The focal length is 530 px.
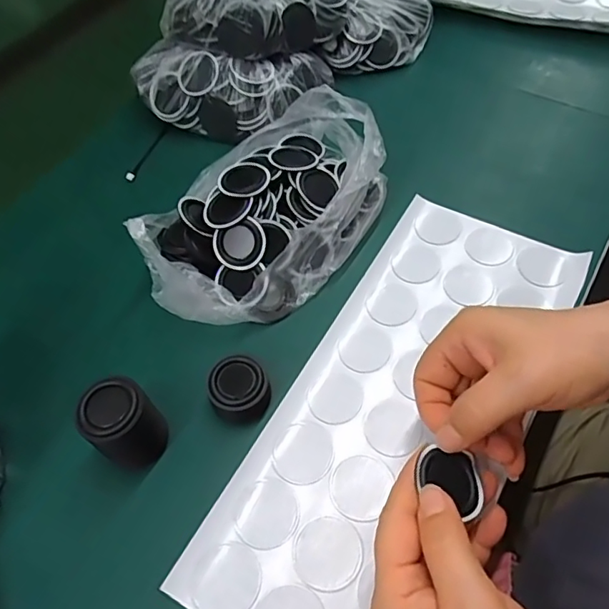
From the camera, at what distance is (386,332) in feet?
1.218

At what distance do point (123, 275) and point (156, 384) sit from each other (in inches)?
3.81

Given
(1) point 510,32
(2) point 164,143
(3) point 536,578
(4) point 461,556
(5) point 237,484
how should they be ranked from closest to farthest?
1. (4) point 461,556
2. (5) point 237,484
3. (3) point 536,578
4. (2) point 164,143
5. (1) point 510,32

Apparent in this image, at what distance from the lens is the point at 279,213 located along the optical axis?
40.1cm

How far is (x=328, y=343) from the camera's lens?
366mm

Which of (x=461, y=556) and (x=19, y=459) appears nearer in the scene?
(x=461, y=556)

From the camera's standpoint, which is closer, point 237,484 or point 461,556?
point 461,556

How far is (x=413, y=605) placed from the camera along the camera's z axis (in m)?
0.220

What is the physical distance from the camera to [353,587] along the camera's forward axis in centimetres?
28.9

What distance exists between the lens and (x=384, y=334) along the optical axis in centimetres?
37.0

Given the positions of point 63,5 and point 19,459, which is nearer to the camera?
point 19,459

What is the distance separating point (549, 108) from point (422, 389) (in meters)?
0.336

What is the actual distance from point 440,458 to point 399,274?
0.531 feet

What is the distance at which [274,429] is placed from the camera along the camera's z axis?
13.37 inches

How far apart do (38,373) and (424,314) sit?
277mm

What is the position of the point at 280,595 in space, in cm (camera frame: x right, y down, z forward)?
(-1.3, 15.9, 29.0)

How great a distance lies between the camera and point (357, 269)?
0.400 metres

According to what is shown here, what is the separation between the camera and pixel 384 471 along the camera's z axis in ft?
1.051

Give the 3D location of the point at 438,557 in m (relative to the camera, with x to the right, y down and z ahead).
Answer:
(0.056, 0.106, 0.222)

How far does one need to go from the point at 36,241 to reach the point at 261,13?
0.269 m

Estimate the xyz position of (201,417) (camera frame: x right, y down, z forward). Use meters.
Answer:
(-0.068, 0.074, 0.350)

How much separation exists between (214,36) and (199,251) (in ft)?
0.656

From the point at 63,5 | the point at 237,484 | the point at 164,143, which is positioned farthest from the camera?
the point at 63,5
